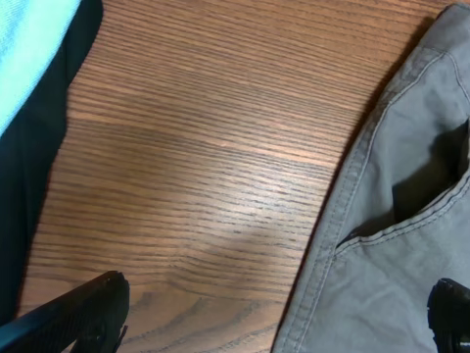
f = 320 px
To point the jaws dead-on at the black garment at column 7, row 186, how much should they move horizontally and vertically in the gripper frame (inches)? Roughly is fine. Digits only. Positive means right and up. (-5, +0)
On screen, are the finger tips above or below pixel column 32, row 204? below
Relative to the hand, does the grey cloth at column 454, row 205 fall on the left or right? right
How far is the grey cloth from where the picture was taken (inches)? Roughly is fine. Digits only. 9
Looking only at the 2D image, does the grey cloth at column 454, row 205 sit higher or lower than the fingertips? higher
